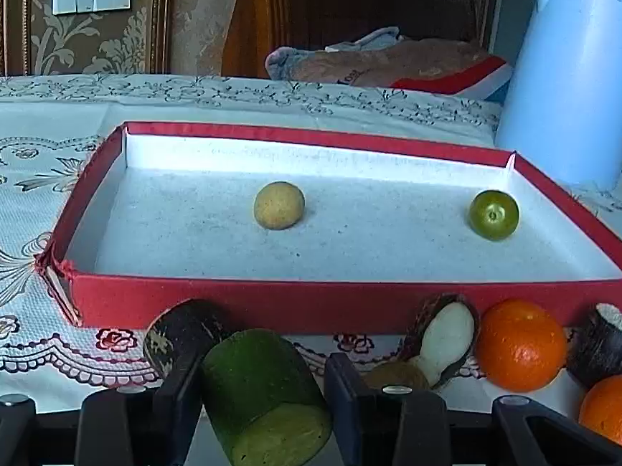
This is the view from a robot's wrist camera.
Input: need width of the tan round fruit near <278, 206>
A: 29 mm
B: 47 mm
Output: A
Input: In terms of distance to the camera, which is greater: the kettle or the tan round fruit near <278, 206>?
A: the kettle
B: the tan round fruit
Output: A
